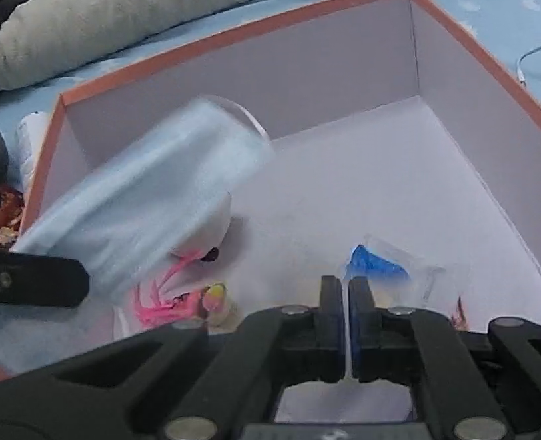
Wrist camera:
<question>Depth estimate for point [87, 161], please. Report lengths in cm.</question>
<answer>39.8 cm.</answer>
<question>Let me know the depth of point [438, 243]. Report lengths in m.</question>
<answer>0.327 m.</answer>
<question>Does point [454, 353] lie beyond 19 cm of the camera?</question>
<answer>No.</answer>
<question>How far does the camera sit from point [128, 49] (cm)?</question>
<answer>62.0 cm.</answer>
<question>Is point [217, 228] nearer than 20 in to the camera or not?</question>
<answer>Yes.</answer>
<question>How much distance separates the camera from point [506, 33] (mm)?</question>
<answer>461 mm.</answer>
